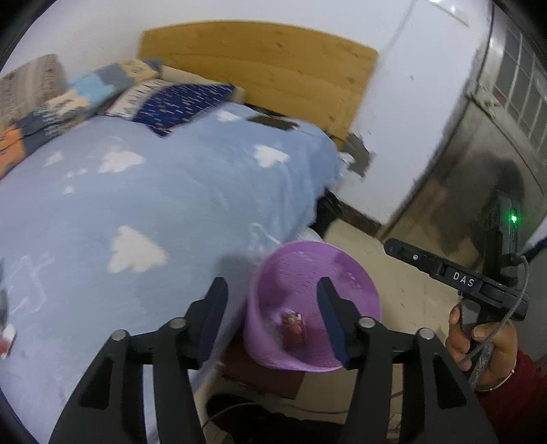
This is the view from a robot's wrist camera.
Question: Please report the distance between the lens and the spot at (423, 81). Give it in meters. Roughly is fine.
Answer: 0.46 m

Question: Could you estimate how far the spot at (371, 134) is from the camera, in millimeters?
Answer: 693 mm

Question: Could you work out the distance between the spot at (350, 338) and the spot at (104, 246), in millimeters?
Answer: 332 mm

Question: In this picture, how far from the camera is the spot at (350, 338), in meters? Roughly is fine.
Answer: 0.07 m

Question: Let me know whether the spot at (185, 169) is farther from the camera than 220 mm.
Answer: yes

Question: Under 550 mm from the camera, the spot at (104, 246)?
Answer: yes

